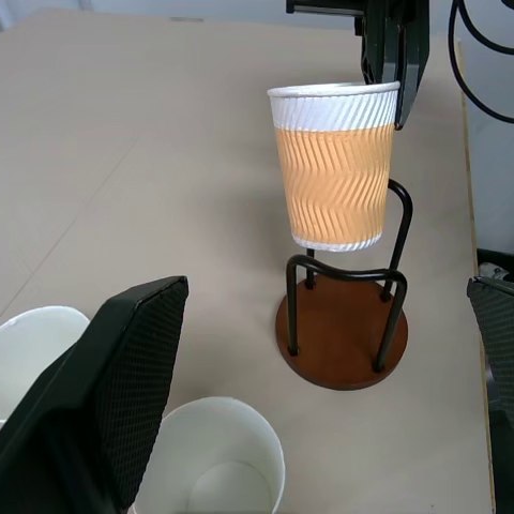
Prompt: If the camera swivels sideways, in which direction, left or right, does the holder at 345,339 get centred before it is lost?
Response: Right.

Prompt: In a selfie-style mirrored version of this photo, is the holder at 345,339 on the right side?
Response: No.

